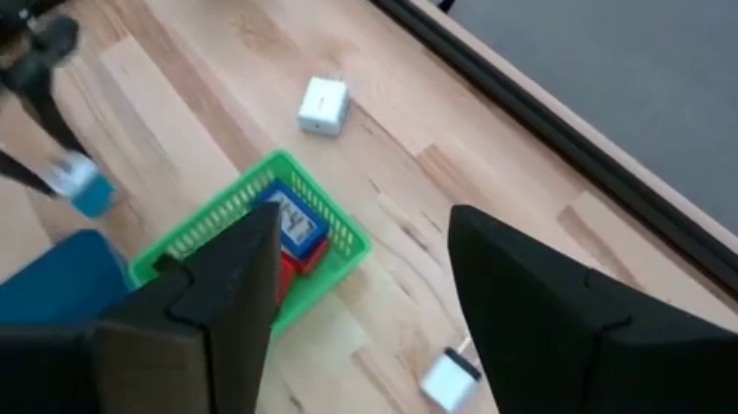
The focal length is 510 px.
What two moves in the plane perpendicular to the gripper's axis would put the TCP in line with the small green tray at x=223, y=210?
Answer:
left: 9.0cm, down: 14.2cm
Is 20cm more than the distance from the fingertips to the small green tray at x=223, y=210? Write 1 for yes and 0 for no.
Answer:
0
